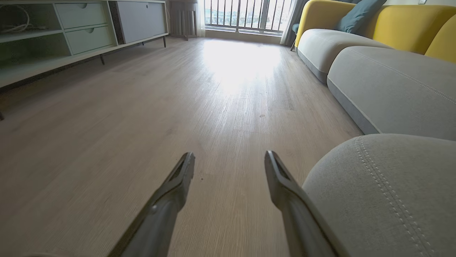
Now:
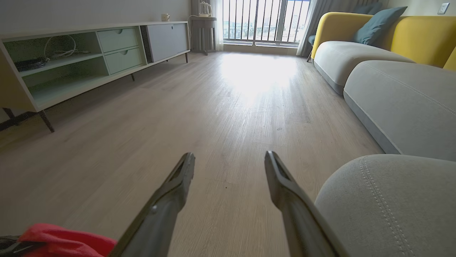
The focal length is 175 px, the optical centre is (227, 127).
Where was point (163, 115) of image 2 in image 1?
[135, 100]
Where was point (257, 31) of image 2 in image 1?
[241, 17]
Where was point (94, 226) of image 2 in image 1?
[40, 228]
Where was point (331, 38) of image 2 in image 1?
[315, 25]
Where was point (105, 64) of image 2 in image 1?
[67, 43]
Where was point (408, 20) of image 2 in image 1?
[390, 8]
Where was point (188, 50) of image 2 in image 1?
[166, 33]
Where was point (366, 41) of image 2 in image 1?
[349, 29]
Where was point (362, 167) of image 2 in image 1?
[359, 149]
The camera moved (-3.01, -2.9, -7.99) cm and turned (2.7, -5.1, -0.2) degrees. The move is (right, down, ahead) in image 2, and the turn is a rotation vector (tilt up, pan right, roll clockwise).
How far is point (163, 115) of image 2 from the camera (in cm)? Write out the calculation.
Match in image 1: (135, 100)
Lens distortion: small
Corrected for the turn = (135, 100) rotated by (-2.7, 5.1, 0.2) degrees = (155, 109)
Parallax in x = 155 - 163 = -8 px, too small to triangulate
Depth by eye ≈ 119.0 cm
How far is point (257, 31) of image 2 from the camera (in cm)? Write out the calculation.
Match in image 1: (241, 17)
Lens distortion: small
Corrected for the turn = (241, 17) rotated by (-2.7, 5.1, 0.2) degrees = (257, 27)
Parallax in y = 27 - 31 = -4 px, too small to triangulate
Depth by eye ≈ 335.8 cm
